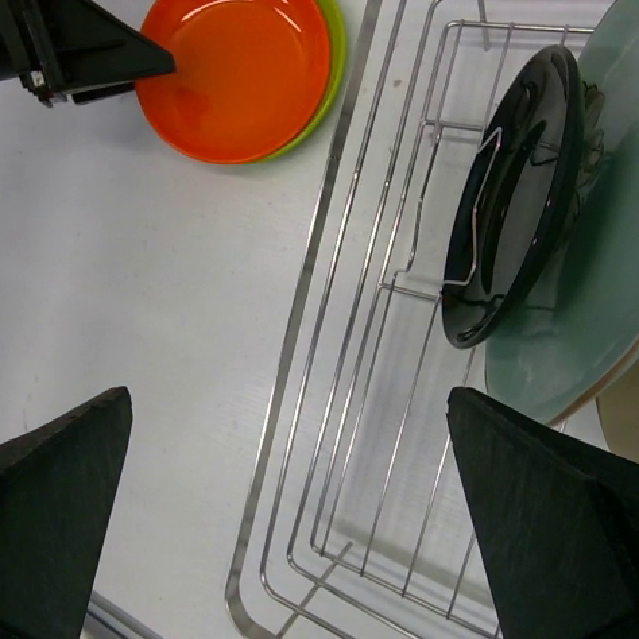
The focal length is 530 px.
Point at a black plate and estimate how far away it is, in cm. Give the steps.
Pixel: (516, 194)
Endpoints: (470, 347), (571, 52)
Apparent size = √((571 − 470)² + (347 − 52)²) = 312 px
Real size ≈ 13.2 cm
Distance = focal length × real size ÷ apparent size = 530 × 13.2 ÷ 312 = 22.4 cm
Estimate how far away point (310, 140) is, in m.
0.399
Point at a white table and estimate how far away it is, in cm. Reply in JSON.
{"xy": [99, 289], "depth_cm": 49.5}
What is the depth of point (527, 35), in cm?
33.3
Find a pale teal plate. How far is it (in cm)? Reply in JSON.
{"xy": [624, 262], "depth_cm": 17.8}
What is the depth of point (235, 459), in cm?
42.9
